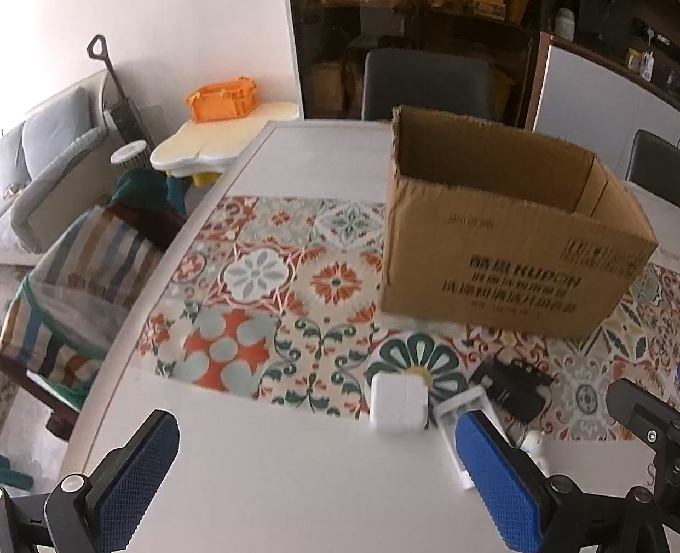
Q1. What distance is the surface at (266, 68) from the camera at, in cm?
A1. 138.0 cm.

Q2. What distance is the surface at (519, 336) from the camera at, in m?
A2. 0.308 m.

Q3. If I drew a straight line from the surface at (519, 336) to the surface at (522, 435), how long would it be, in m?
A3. 0.106 m.

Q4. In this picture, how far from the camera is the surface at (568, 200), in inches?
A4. 12.9 in.

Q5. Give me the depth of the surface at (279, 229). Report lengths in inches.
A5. 16.7 in.

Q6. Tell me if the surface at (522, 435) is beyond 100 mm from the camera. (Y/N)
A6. Y.

